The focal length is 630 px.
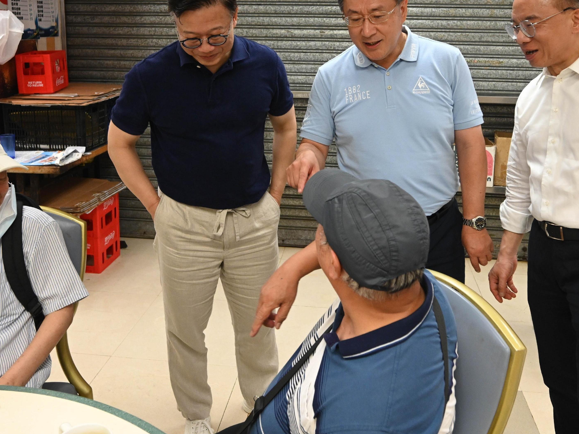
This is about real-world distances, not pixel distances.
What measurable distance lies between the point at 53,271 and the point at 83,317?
1.94m

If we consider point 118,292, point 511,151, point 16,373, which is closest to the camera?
point 16,373

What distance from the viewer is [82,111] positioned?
4.16 metres

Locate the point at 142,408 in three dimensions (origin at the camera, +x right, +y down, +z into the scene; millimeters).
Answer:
(-678, 879, 2918)

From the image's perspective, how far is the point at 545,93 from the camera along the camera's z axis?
6.66ft

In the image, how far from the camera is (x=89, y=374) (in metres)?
3.18

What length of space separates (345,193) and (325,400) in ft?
1.33

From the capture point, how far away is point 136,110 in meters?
2.29

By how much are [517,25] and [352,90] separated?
59cm

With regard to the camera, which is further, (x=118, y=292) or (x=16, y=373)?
(x=118, y=292)

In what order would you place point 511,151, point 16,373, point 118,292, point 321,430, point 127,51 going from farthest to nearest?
point 127,51
point 118,292
point 511,151
point 16,373
point 321,430

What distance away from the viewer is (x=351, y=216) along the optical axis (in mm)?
1220

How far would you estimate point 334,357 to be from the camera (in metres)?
1.31

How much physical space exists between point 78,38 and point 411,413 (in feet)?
14.7

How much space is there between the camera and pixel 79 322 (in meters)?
3.69

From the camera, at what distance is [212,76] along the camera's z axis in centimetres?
224

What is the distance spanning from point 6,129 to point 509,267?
3416mm

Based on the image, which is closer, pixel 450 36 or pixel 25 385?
pixel 25 385

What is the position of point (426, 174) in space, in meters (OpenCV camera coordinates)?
(0.47, -0.15, 2.20)

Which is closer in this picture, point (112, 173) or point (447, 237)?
point (447, 237)

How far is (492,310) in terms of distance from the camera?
1.45 m

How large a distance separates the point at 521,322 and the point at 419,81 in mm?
2162

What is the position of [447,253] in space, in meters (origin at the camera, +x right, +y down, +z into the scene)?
(0.57, 0.13, 2.30)
